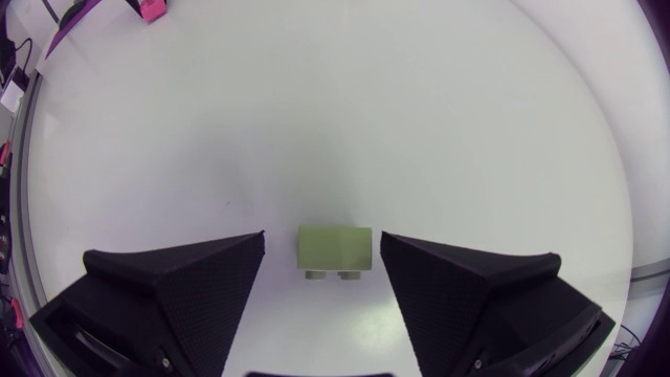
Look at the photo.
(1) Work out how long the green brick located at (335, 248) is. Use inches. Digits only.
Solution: 1.3
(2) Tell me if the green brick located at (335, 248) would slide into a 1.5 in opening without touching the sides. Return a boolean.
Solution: True
